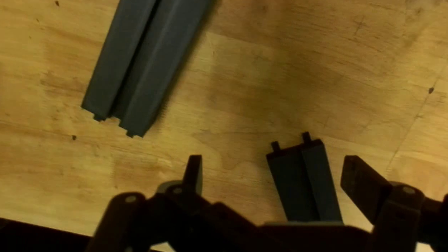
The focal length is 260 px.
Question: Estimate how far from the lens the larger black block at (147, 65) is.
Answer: 24.0 centimeters

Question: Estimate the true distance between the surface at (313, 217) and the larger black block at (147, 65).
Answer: 25.2 centimeters

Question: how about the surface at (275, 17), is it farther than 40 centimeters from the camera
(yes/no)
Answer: no

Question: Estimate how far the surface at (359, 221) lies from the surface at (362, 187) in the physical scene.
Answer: 23.9 centimeters

